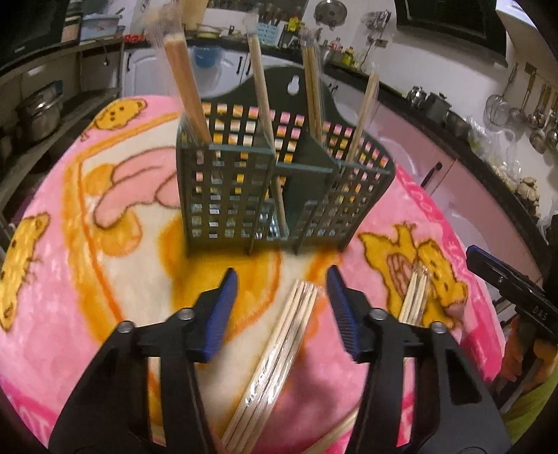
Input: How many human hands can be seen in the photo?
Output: One
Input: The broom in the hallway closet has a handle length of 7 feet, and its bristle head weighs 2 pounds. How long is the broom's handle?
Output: 7 feet
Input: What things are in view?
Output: A dark green slotted basket, wooden chopsticks, a patterned pink and yellow tablecloth, black grippers, a hand, and a kitchen counter with pots and hanging utensils.
Input: If I'm looking through this camera, how far away is point (x=389, y=224)? Tell me briefly.
Output: Depth: 304 mm.
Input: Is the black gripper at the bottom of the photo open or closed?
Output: Open
